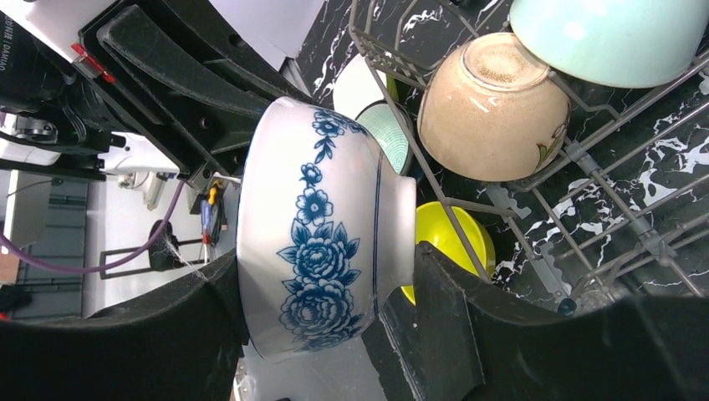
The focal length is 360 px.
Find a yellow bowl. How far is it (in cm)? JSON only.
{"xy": [434, 227], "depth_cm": 40.0}
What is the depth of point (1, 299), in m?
2.40
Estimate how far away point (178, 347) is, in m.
0.07
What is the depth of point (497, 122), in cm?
24.2
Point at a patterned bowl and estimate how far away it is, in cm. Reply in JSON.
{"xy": [326, 225], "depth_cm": 11.9}
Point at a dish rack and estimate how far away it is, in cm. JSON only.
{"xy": [655, 248], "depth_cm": 23.8}
